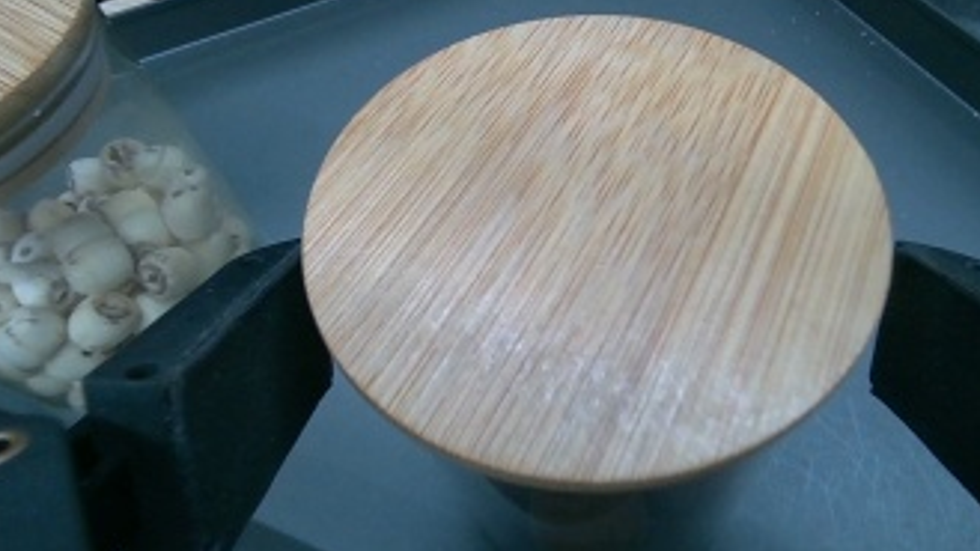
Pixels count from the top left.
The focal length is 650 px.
If the picture stays fixed, which way must the frame move to put the dark grey railed tray seen at <853, 513> in the centre, right or left? Answer: right
If the arm reached for the image centre instead of the dark grey railed tray seen at <853, 513>, which way would it need to shift to reach the dark grey railed tray seen at <853, 513>, left or right? Answer: right
